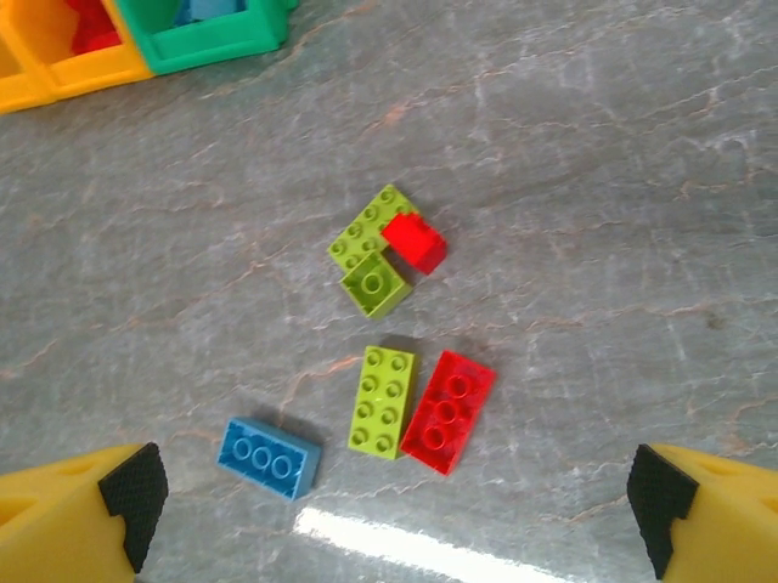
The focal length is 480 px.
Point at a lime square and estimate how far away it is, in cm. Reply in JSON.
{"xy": [376, 286], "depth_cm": 31.0}
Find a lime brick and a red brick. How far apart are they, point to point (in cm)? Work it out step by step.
Lime brick: pixel (383, 401), depth ~ 28.7 cm
Red brick: pixel (449, 411), depth ~ 27.5 cm
Gap across the image ~ 3.8 cm
Depth gap = 28.7 - 27.5 = 1.2 cm
Total distance = sqrt(gap across the image**2 + depth gap**2) = sqrt(3.8**2 + 1.2**2) = 4.0 cm
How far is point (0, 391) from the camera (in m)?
0.44
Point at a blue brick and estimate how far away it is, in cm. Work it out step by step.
Position in the image: (270, 458)
Opposite edges: (257, 483), (279, 430)
Span in pixels = sqrt((279 - 257)**2 + (483 - 430)**2) = 57 px
True span ~ 3.5 cm
Depth = focal length * true span / span in pixels = 480 * 3.5 / 57 = 29.5 cm
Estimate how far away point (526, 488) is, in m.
0.27
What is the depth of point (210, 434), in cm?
34.9
